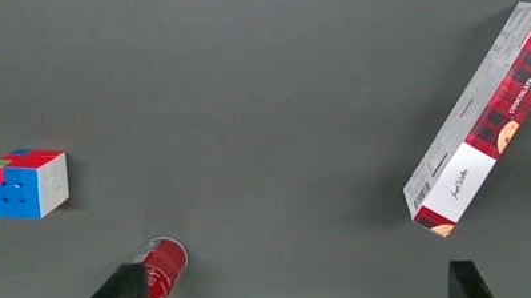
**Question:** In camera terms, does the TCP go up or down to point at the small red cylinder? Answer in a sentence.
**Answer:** Camera frame says down.

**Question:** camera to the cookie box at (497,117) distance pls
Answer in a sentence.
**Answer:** It's roughly 47.0cm from the lens.

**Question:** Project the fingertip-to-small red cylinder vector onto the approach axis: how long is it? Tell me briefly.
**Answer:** 35.6cm or so.

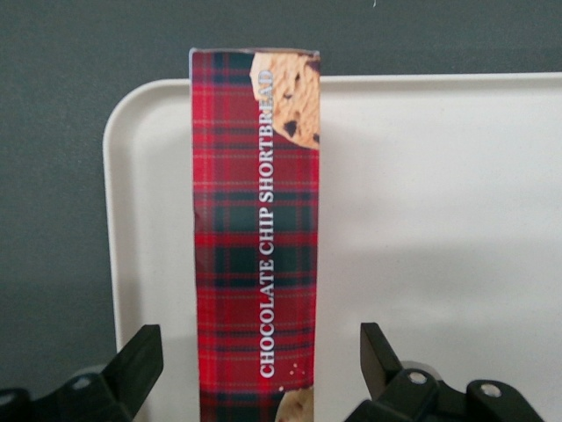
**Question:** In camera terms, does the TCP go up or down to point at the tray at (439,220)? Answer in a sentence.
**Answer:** Camera frame says up.

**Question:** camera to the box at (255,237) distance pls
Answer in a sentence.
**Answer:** It's roughly 11.8cm from the lens.

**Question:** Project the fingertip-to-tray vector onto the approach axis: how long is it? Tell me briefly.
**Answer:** 3.6cm or so.

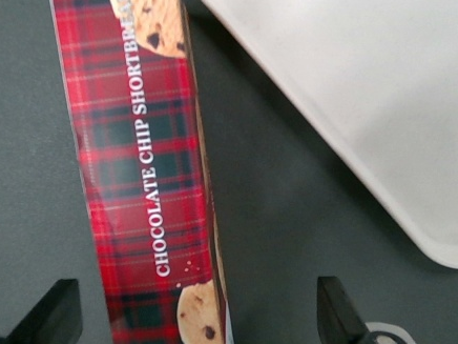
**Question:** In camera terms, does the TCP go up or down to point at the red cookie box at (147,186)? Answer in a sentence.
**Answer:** Camera frame says up.

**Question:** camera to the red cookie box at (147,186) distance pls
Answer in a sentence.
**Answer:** It's roughly 13.0cm from the lens.

